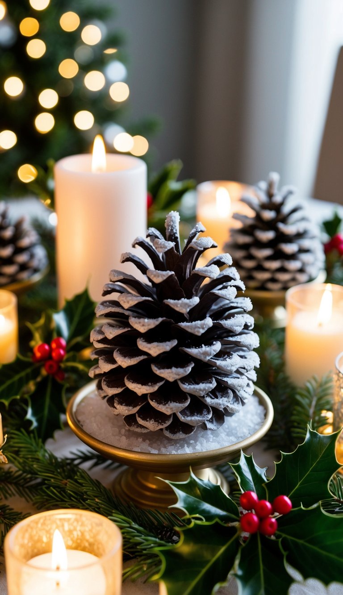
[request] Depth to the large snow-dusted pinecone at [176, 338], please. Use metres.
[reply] 0.459 m from the camera.
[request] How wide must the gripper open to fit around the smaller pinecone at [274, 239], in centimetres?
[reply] Looks like 6.3 cm.
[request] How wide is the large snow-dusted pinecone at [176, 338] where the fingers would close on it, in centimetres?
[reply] I'd estimate 8.0 cm.
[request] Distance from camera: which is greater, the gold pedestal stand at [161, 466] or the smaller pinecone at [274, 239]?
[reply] The smaller pinecone, by depth.
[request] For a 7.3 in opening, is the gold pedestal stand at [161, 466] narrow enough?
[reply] yes
